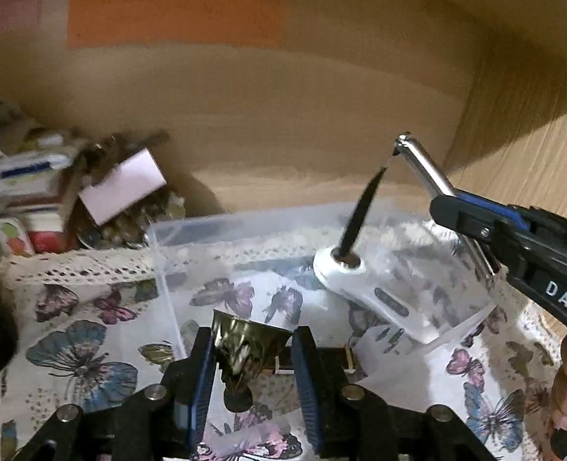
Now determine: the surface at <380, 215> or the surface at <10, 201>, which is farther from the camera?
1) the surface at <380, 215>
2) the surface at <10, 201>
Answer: 1
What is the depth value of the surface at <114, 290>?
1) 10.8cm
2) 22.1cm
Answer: 2
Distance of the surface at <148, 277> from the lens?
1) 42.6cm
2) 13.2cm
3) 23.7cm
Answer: 3
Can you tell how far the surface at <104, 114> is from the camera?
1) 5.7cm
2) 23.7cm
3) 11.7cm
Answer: 2
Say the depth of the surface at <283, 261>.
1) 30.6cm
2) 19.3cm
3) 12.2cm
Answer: 1
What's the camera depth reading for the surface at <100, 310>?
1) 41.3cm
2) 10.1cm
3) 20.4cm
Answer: 3
